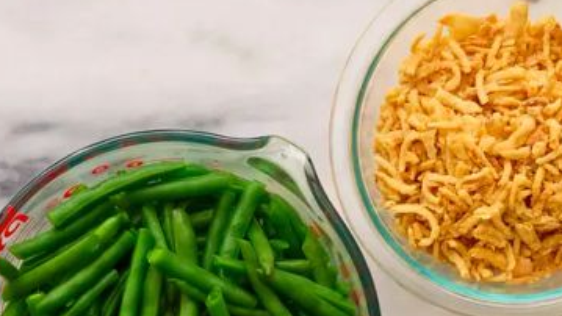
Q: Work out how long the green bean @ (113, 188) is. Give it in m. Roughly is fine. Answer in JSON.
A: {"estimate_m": 0.07}
